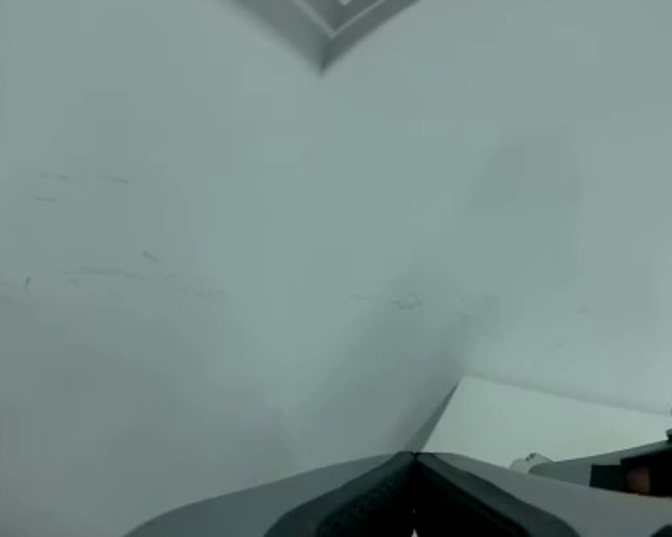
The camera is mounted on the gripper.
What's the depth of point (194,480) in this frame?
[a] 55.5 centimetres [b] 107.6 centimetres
a
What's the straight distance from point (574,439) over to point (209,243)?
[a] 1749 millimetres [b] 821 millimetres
b
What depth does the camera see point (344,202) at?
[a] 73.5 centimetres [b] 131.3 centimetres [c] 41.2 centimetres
a
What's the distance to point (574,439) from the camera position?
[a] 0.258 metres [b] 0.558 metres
a
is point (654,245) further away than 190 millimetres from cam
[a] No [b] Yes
b
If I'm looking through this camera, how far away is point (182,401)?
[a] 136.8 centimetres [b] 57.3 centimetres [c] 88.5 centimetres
b
